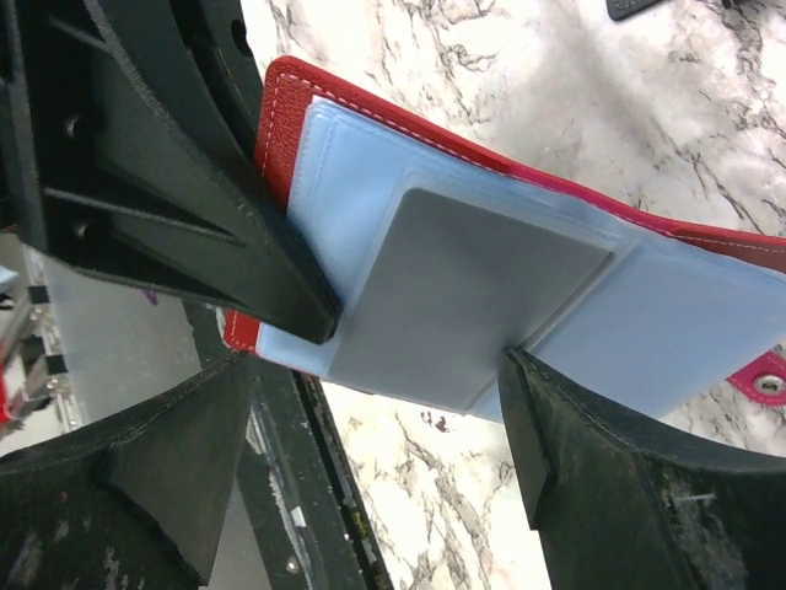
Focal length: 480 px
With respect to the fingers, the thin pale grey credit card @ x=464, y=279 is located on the right.
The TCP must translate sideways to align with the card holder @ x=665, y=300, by 78 mm right.
